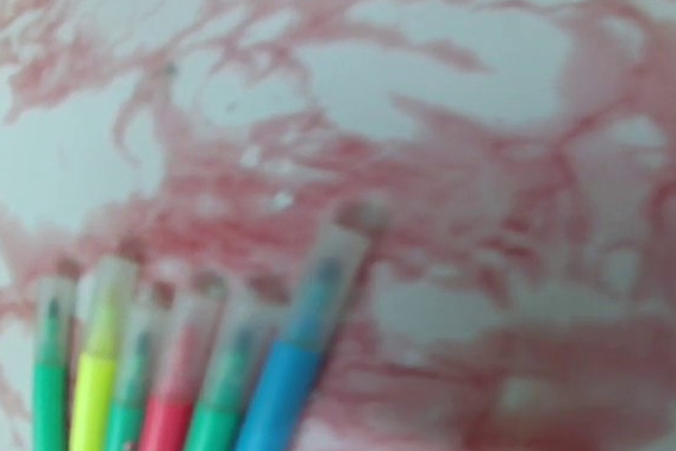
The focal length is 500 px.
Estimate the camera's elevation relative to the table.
The camera is 5.6 in above the table.
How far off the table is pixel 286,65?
Measured up from the table, pixel 286,65 is at 0.0 in.
